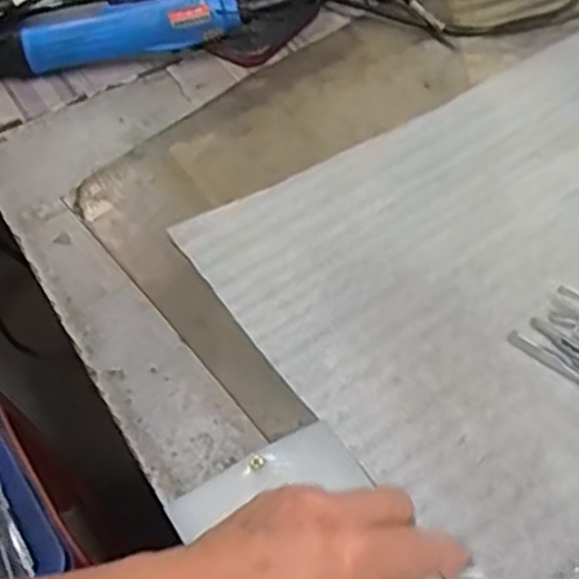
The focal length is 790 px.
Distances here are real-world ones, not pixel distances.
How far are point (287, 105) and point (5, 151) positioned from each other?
202 mm

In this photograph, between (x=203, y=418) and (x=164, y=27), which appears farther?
(x=164, y=27)

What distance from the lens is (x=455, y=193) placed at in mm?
512

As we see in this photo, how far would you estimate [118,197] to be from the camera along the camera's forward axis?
1.746ft

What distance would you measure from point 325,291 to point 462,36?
0.860 feet

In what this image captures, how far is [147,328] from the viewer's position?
466 mm

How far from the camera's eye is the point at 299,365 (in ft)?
1.45

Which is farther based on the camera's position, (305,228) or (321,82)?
(321,82)

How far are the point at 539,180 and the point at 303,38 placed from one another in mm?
230

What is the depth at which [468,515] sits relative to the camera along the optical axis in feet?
1.27

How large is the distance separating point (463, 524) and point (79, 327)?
0.800 feet

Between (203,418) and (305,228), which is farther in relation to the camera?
(305,228)

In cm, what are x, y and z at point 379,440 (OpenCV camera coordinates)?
(4.7, 7.9, 41.4)

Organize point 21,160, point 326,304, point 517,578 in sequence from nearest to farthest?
point 517,578 → point 326,304 → point 21,160

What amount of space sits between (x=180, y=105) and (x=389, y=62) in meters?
0.16

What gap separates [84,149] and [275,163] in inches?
5.37

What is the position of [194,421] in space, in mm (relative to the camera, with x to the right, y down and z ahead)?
(-52, 72, 432)

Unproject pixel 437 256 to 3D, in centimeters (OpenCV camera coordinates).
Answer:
(9.1, -2.0, 48.5)

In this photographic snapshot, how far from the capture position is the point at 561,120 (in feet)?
1.79

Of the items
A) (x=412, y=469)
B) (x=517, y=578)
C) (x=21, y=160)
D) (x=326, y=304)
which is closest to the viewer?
(x=517, y=578)

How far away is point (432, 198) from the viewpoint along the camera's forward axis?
510 millimetres

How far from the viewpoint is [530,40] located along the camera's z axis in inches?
23.65

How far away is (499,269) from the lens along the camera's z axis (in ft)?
1.57
